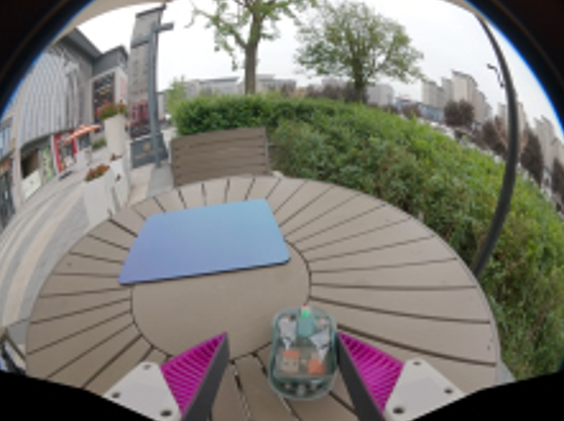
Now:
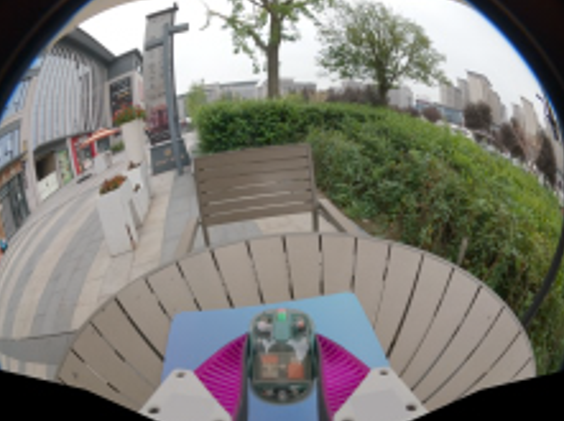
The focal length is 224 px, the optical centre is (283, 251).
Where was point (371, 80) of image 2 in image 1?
[347, 77]
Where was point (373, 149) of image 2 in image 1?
[338, 139]
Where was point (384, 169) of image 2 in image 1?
[347, 156]
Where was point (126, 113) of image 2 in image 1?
[109, 109]
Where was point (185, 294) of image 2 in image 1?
[157, 208]
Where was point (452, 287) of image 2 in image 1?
[354, 201]
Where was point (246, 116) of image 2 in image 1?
[221, 110]
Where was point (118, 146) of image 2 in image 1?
[98, 143]
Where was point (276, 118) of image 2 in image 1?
[249, 112]
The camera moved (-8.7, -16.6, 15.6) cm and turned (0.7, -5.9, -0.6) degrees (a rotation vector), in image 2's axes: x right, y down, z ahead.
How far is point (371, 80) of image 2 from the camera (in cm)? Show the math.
Match in image 1: (347, 77)
Lens distortion: too large to triangulate
Depth by eye ≈ 407.4 cm
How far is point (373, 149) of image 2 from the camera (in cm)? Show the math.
Match in image 1: (338, 139)
Lens distortion: too large to triangulate
Depth by eye ≈ 209.9 cm
